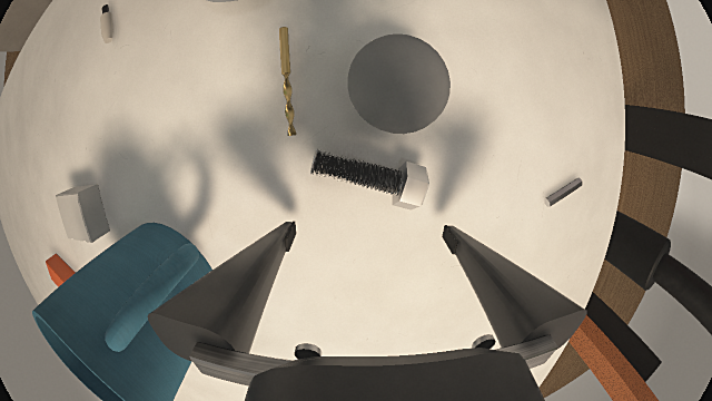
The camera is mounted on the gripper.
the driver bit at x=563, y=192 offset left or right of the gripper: Right 0.128 m
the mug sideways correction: Left 0.114 m
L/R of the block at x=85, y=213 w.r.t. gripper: Left
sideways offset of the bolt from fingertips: Right 0.002 m
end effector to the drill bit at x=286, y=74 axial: 0.011 m
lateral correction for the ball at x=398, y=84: Right 0.006 m
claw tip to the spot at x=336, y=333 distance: 0.089 m
